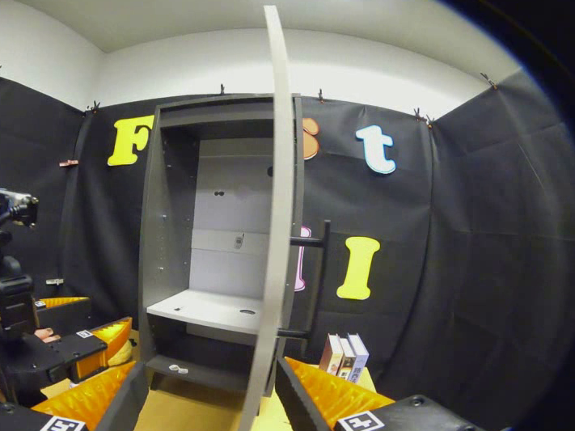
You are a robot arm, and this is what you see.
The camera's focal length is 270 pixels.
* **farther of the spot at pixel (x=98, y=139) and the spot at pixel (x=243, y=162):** the spot at pixel (x=98, y=139)
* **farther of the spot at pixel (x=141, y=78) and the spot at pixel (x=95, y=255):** the spot at pixel (x=141, y=78)
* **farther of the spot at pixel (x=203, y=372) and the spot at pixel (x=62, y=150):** the spot at pixel (x=62, y=150)
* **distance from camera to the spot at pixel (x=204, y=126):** 641 mm
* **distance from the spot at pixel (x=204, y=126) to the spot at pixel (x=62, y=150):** 905 mm
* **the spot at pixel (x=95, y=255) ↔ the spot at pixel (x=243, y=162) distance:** 802 mm
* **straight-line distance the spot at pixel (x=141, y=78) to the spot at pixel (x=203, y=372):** 1667 mm
